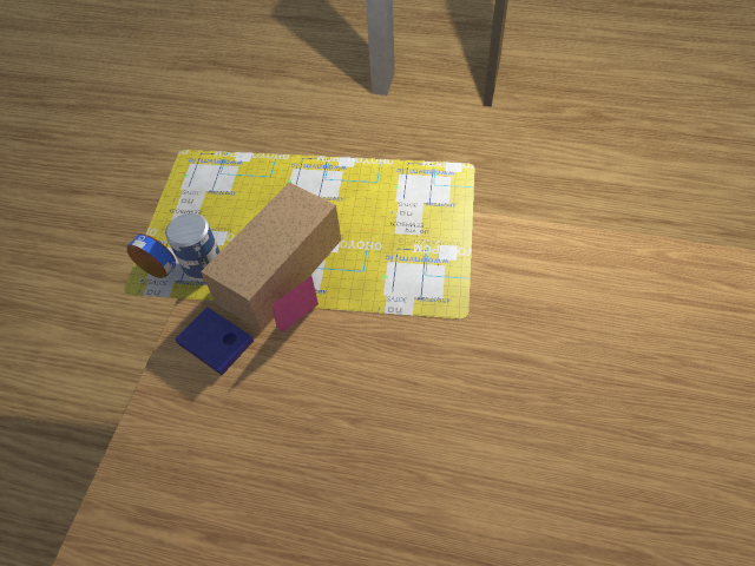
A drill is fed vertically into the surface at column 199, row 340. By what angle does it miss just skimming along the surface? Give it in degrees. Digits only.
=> 90
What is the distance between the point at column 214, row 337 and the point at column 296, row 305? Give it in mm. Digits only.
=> 150
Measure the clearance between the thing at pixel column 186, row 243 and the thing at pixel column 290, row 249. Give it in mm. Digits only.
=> 40
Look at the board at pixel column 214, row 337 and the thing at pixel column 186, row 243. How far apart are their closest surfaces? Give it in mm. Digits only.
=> 65
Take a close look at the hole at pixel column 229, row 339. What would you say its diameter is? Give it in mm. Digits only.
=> 23
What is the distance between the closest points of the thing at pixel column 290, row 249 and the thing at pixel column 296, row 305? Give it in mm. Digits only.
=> 14
